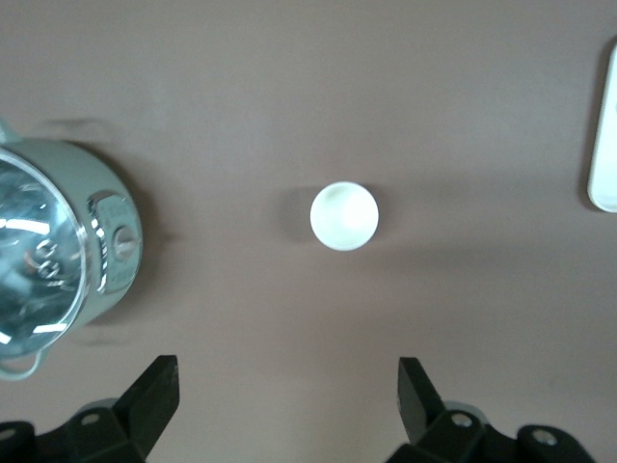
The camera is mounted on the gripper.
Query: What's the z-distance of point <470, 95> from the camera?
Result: 47 centimetres
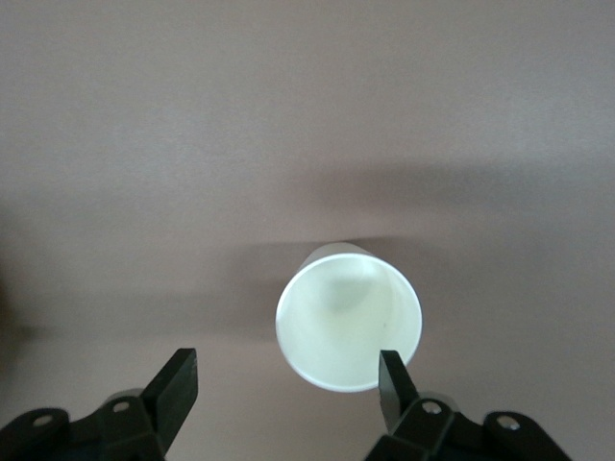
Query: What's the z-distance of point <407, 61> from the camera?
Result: 25 centimetres
